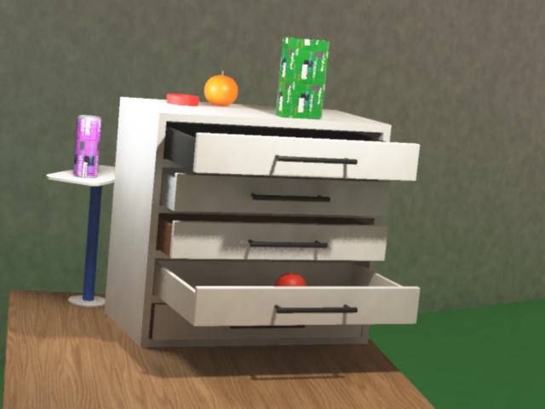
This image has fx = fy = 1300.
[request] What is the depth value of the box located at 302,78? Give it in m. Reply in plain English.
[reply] I'd estimate 2.73 meters.
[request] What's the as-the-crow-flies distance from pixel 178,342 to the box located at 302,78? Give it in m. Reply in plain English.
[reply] 0.61 meters or so.
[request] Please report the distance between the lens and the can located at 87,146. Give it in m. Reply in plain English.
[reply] It's roughly 2.84 meters from the lens.
